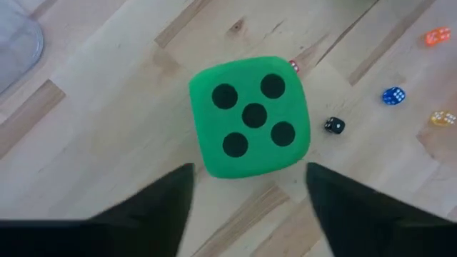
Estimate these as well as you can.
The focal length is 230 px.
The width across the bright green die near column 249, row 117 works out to 8 cm.
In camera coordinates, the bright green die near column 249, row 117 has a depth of 15 cm.
